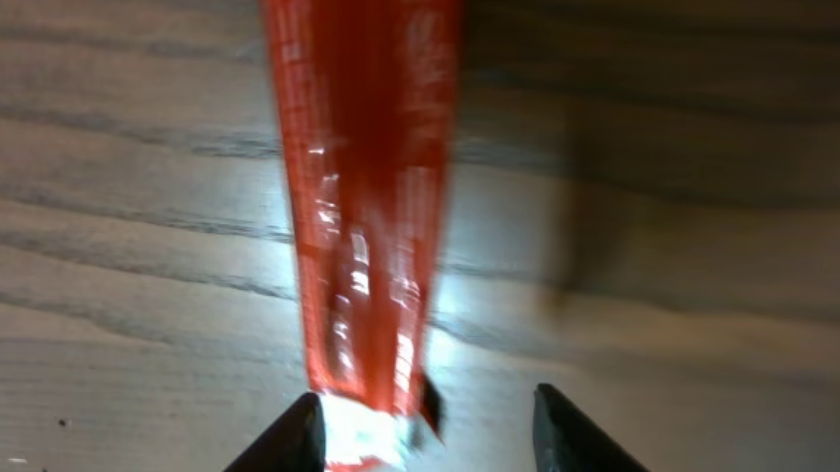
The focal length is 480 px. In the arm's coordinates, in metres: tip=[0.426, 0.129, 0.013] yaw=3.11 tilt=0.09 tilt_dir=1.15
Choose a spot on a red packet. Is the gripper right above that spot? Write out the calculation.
Red packet: at (362, 46)
Going straight down, the gripper lands at: (422, 364)
Error right in the image ≈ -0.010 m
Error up in the image ≈ 0.070 m
Image right, in the arm's axes = (cos(yaw), sin(yaw)) = (cos(3.11), sin(3.11)) = (-1.000, 0.032)
Image up, in the arm's axes = (-sin(yaw), cos(yaw)) = (-0.032, -1.000)
Move = error right * image right + error up * image up = -0.010 * (-1.000, 0.032) + 0.070 * (-0.032, -1.000) = (0.008, -0.070) m
Goal = tip + move = (0.426, 0.129) + (0.008, -0.070) = (0.434, 0.059) m
Distance to move = sqrt(0.008^2 + (-0.070)^2) = 0.070 m
Lined up (within 0.02 m)? 0.070 >= 0.02, so no
